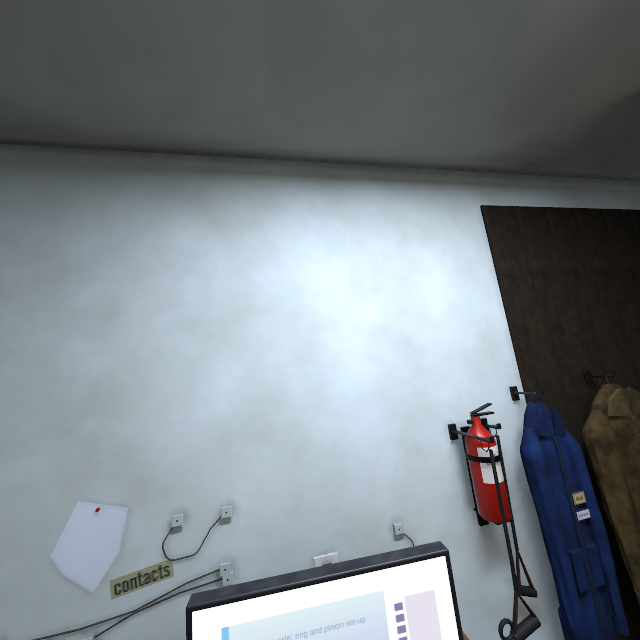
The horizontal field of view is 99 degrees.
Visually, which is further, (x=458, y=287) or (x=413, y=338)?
(x=458, y=287)

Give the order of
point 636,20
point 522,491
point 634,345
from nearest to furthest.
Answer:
point 636,20
point 522,491
point 634,345

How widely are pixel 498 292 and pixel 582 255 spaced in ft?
1.93

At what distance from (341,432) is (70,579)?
0.89 metres

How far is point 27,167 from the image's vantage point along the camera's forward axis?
984 millimetres

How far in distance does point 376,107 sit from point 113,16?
2.605ft

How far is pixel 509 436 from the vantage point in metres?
1.15

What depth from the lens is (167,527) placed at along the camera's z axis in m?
0.85

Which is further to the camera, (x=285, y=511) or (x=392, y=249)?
(x=392, y=249)

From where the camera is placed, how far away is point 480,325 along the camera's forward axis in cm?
122.7

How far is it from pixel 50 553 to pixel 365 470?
98.2 centimetres

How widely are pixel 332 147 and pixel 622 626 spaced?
204.0 centimetres

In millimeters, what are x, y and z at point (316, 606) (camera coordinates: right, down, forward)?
(-7, 595, 563)

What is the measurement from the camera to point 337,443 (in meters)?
1.00

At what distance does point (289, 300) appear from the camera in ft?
3.53

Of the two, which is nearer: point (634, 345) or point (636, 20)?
point (636, 20)

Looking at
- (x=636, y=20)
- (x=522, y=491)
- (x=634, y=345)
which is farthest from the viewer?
(x=634, y=345)

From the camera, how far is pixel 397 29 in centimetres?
77.1

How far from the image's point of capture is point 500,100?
102.3cm

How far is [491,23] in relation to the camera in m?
0.78

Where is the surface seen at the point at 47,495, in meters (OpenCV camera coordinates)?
(-0.815, 0.525, 0.810)

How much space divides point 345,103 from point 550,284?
126.4 centimetres

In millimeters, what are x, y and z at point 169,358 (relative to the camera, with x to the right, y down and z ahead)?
(-528, 135, 950)
